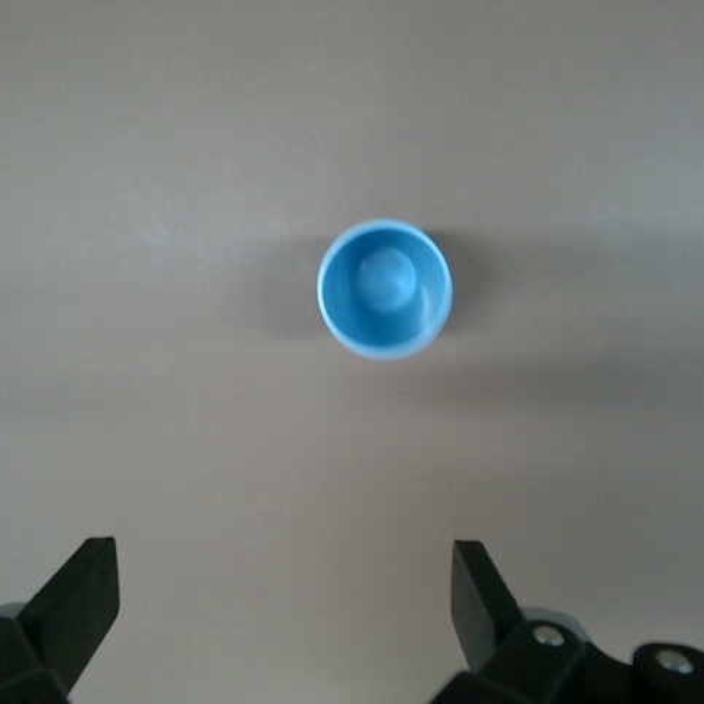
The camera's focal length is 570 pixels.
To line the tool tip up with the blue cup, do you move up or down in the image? up
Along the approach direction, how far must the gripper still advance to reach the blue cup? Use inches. 10.4 in
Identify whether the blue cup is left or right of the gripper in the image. right
